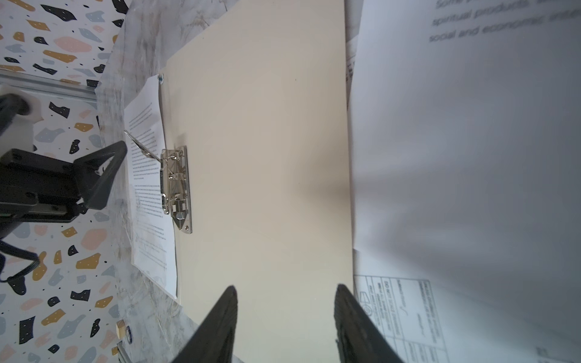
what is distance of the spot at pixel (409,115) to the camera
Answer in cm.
approx. 9.8 cm
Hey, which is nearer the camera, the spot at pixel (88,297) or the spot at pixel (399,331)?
the spot at pixel (399,331)
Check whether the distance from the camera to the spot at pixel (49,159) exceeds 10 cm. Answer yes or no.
yes
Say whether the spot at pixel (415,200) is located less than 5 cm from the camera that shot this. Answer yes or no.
no
